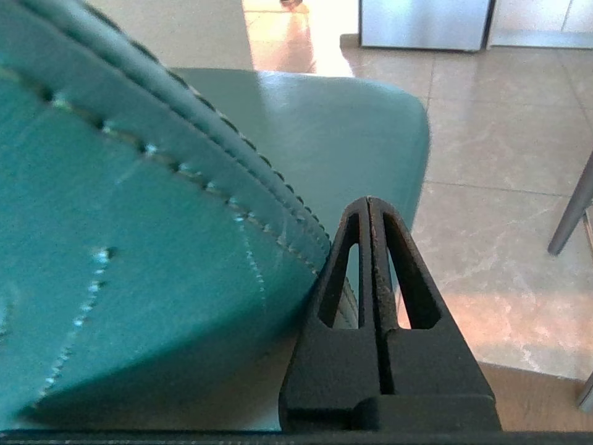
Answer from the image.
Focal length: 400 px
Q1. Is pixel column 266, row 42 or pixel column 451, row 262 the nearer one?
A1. Pixel column 451, row 262

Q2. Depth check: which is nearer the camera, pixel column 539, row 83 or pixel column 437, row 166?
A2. Pixel column 437, row 166

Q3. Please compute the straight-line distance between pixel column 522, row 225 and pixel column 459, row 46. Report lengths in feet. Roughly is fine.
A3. 4 ft

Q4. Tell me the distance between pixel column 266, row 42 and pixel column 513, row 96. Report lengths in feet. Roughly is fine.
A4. 5 ft

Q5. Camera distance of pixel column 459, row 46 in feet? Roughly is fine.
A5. 6 ft

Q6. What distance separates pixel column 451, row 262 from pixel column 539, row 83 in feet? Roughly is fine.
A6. 4 ft

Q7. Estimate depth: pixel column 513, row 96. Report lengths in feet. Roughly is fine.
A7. 5 ft

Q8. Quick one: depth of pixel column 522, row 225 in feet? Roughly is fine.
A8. 4 ft

